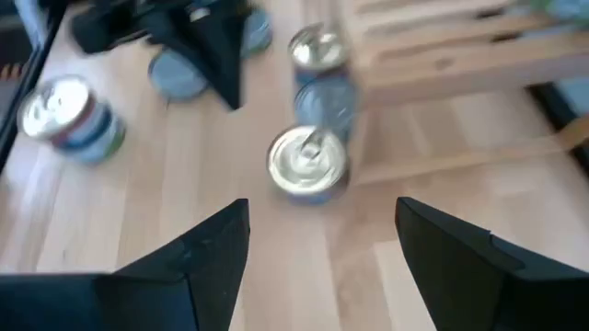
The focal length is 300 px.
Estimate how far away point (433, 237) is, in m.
0.082
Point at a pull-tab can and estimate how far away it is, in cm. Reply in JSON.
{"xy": [308, 165], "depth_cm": 32.1}
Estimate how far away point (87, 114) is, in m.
0.360
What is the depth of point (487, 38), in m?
0.217
